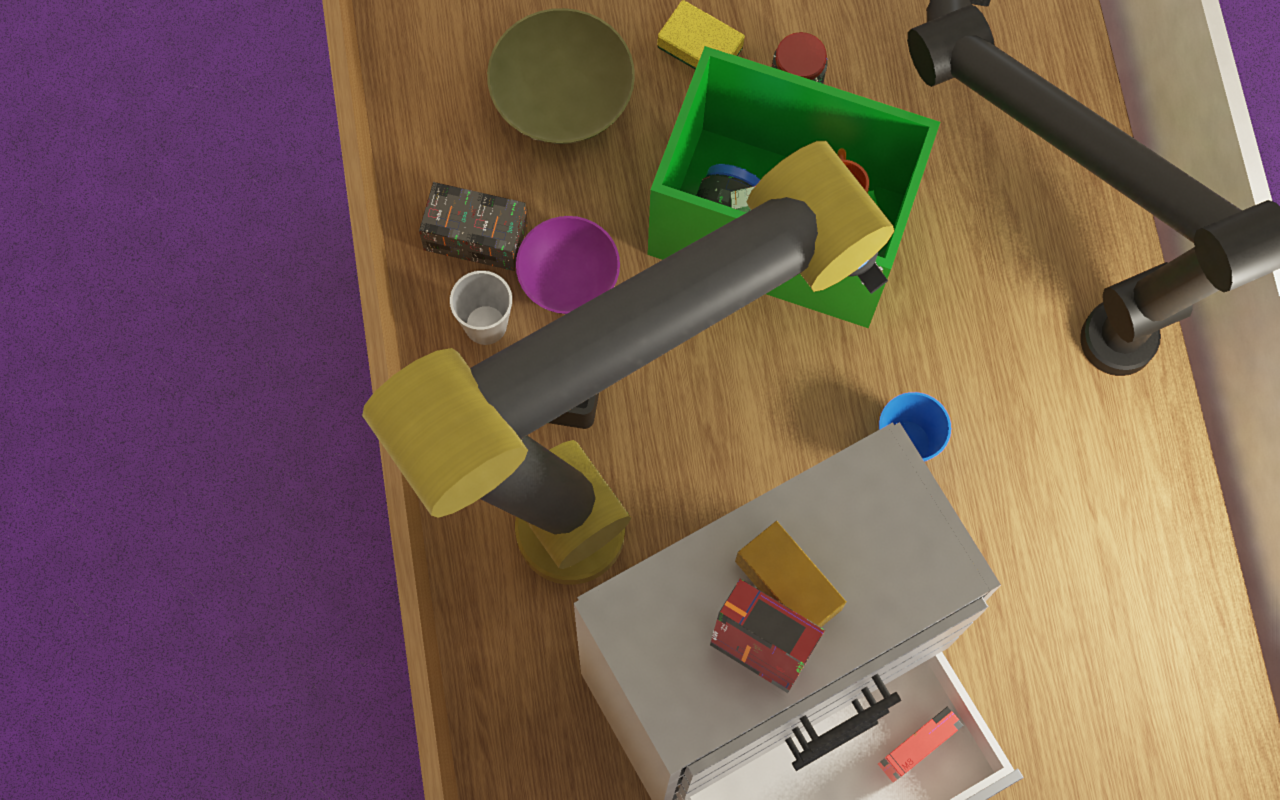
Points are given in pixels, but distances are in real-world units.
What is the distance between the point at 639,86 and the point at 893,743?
93.1 centimetres

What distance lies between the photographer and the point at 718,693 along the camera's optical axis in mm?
1968

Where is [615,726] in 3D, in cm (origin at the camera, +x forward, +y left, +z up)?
(233.8, 2.9, -38.1)

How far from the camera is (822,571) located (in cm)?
200.4

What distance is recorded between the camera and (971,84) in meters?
2.34

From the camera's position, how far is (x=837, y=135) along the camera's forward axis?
2516 millimetres

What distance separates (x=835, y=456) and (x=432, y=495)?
480mm

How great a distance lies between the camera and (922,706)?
2324mm

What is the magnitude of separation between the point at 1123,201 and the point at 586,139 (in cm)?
70.7

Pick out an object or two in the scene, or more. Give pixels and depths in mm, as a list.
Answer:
- bowl (567, 263): 2581 mm
- cup (482, 306): 2563 mm

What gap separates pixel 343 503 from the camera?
3408 millimetres

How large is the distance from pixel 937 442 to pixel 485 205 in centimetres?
64.0

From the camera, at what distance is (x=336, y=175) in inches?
140.85

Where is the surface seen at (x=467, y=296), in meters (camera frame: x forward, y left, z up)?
(2.519, 0.217, 0.130)

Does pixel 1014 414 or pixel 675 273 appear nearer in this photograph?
pixel 675 273

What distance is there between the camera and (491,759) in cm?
240.5

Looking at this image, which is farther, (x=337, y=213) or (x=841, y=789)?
(x=337, y=213)

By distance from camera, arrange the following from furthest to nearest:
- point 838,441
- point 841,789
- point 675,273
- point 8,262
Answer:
point 8,262 → point 838,441 → point 841,789 → point 675,273
